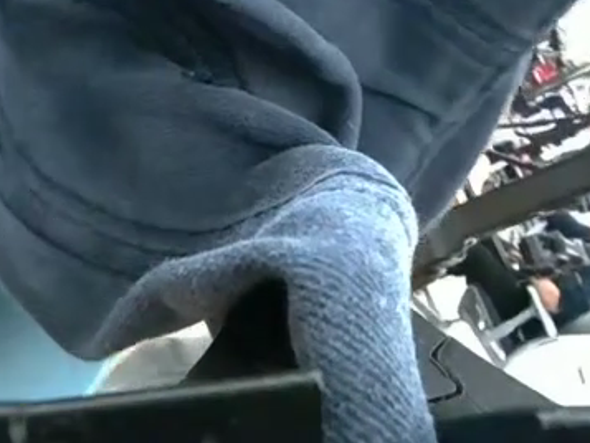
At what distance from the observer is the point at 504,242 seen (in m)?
1.751

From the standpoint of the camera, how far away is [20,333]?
0.274 meters

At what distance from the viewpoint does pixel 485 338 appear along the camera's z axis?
2.737m

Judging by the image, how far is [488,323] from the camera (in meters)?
2.749

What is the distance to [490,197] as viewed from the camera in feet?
1.842

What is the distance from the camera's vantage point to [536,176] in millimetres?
536

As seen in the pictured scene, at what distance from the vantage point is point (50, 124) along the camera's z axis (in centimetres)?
11.9

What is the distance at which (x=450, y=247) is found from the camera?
0.580 m
